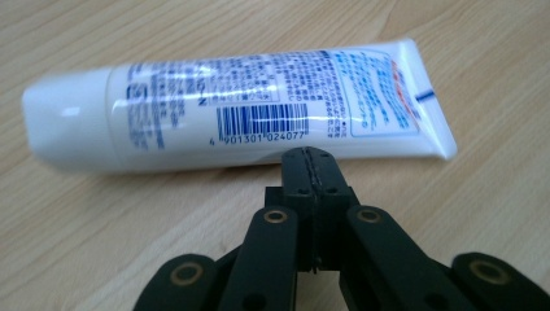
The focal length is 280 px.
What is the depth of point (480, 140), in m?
0.13
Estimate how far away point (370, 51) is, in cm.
12.5
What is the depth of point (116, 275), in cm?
10.9
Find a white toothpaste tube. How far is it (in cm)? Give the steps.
Location: (201, 113)
Opposite edges: (24, 116), (436, 98)
Span in the image = sqrt((436 - 24)^2 + (116 - 98)^2) = 412 px
True span: about 15.9 cm
Distance from the camera = focal length * true span / span in the image = 280 * 15.9 / 412 = 10.8 cm
